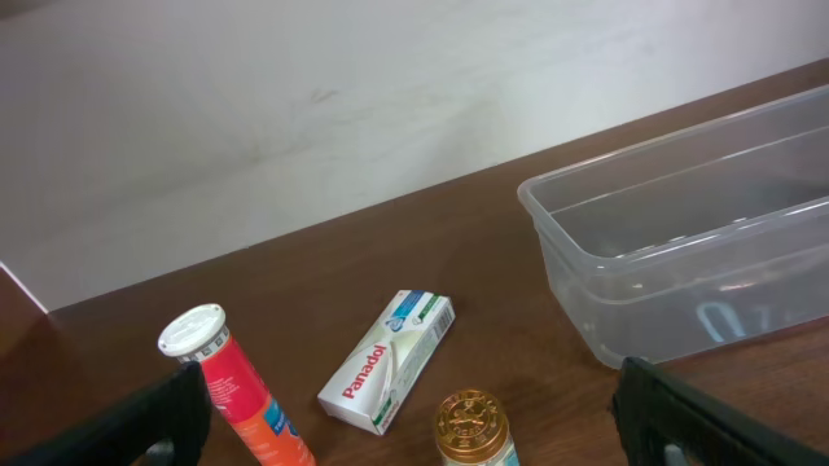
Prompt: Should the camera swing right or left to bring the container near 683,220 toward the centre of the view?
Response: right

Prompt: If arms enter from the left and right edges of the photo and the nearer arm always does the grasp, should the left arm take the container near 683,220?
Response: no

